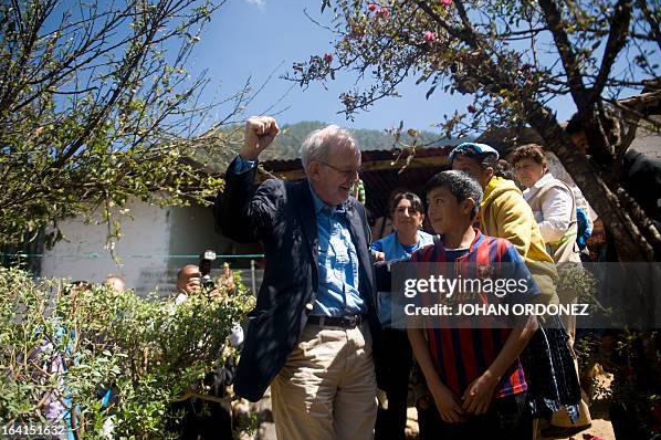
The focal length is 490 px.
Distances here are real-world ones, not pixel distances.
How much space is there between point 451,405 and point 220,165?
2.49 meters

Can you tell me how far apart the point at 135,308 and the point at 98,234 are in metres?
7.93

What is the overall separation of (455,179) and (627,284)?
3.34 ft

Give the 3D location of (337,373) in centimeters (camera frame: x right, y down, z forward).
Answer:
(3, 67, 217)

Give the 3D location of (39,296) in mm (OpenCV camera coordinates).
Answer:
(-1406, 371, 2384)

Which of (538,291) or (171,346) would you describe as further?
(171,346)

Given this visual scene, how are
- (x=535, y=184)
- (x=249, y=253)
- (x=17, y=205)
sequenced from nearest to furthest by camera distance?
(x=17, y=205) → (x=535, y=184) → (x=249, y=253)

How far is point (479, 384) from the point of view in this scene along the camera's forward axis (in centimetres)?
204

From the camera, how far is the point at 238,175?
207cm

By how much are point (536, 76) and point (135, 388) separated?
2553 millimetres

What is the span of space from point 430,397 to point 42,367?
5.73 ft

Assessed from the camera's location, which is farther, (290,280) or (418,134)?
(418,134)

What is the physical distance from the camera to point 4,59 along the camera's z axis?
99.2 inches

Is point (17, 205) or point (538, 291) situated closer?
point (538, 291)

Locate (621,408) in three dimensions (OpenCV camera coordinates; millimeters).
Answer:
(1452, 939, 2460)

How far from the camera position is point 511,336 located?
211cm

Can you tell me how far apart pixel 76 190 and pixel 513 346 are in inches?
97.8

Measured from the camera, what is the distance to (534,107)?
2.22 m

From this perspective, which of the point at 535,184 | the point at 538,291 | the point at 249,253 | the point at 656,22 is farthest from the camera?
the point at 249,253

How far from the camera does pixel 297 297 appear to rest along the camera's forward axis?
213 cm

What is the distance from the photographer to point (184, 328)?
9.28ft

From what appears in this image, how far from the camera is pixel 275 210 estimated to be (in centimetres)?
229

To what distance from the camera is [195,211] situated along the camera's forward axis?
34.9 feet
